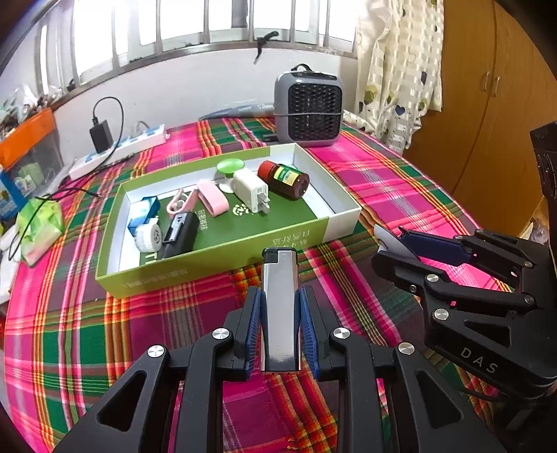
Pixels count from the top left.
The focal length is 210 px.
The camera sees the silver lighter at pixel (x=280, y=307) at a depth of 115 mm.
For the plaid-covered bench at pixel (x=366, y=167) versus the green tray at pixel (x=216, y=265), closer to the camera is the green tray.
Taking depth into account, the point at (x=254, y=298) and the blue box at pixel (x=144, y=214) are 171 mm apart.
